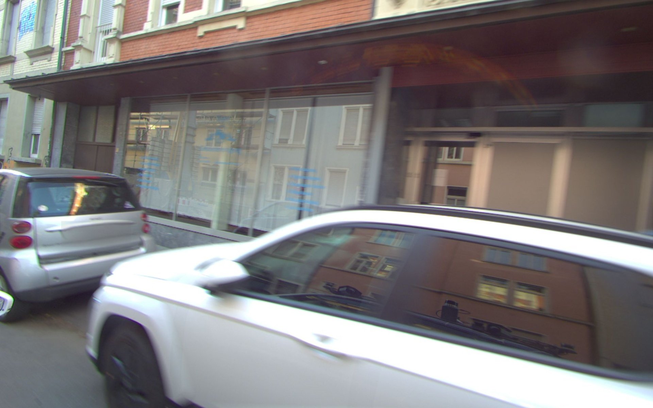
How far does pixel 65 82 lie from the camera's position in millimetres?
7838

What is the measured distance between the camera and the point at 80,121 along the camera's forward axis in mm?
10371

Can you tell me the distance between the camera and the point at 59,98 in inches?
376

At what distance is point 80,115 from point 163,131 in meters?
4.03

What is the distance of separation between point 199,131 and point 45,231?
193 inches

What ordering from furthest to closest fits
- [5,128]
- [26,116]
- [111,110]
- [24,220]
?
[5,128] > [26,116] > [111,110] > [24,220]

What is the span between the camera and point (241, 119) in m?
7.30

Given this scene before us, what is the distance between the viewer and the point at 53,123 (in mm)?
10300

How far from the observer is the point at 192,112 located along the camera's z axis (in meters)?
8.05

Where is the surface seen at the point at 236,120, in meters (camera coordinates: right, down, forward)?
(-1.93, -1.89, 7.11)

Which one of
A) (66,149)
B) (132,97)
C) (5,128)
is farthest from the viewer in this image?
(5,128)

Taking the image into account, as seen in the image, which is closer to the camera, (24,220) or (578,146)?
(24,220)

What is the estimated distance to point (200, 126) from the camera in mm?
7907

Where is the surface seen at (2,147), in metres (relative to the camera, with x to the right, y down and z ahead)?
(-11.84, -2.30, 12.21)

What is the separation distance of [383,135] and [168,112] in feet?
20.8

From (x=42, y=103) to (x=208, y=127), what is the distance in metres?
7.96

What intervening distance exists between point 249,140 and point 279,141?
0.76 m

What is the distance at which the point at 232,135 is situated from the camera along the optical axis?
7014 millimetres

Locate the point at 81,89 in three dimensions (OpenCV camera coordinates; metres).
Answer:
(-6.00, -2.89, 8.17)

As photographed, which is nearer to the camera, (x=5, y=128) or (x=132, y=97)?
(x=132, y=97)

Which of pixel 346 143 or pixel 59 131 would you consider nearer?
pixel 346 143

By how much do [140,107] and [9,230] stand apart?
6589mm

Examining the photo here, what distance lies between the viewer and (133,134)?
28.3ft
